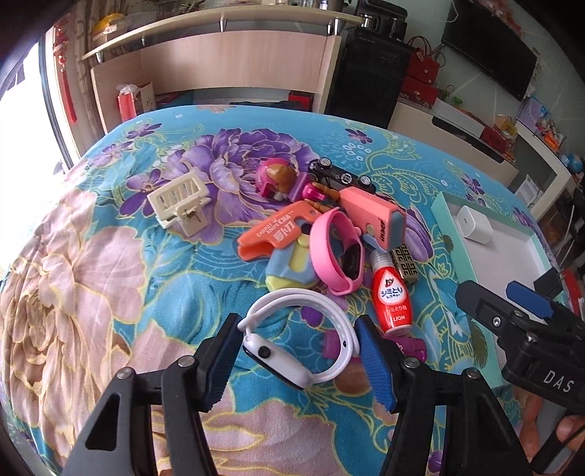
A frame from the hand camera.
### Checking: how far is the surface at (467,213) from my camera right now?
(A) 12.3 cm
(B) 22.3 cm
B

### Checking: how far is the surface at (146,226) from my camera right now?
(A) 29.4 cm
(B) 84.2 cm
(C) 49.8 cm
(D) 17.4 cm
D

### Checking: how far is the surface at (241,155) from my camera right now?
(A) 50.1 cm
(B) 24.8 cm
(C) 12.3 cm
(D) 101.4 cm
B

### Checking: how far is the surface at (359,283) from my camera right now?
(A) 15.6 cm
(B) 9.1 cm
A

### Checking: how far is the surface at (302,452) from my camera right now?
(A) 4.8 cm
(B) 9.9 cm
B

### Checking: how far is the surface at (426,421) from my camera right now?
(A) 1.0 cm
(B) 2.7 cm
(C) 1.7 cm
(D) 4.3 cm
D

